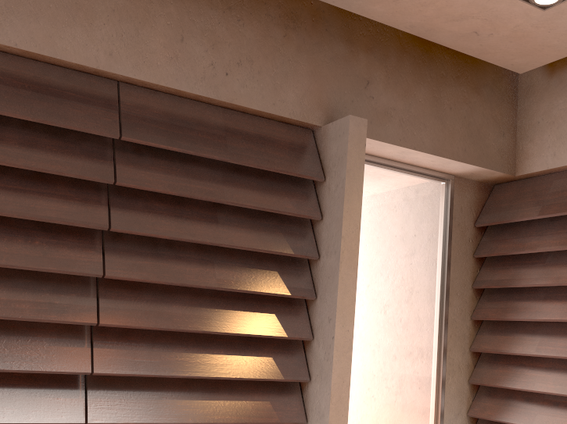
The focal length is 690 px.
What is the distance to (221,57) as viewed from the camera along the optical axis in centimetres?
323

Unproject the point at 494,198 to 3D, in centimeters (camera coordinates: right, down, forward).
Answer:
(130, -8, 422)

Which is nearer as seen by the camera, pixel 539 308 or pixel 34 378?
pixel 34 378

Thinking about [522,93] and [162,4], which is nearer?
[162,4]

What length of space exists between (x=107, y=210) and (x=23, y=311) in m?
0.50

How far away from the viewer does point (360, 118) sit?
3257 millimetres

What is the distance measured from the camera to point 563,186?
12.3ft

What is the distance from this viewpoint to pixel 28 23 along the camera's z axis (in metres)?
2.84

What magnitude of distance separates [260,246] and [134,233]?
565 millimetres

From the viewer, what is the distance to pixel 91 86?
2.98m

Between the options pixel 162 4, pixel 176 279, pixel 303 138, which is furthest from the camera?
pixel 303 138

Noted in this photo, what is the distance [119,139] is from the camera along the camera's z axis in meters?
3.00

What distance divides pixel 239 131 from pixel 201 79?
29cm

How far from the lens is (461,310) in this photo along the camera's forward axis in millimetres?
4080

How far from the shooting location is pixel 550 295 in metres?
3.69

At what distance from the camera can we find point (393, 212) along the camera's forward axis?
3957 millimetres

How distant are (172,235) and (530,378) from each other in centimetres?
211

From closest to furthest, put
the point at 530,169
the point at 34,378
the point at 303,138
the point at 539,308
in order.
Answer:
the point at 34,378 → the point at 303,138 → the point at 539,308 → the point at 530,169

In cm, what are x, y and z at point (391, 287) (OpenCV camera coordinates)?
(61, 43, 389)

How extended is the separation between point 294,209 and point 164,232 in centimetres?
64

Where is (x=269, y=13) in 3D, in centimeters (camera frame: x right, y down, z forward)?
(-7, -95, 338)

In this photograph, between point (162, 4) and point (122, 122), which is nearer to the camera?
point (122, 122)

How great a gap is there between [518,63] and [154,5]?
1920 mm
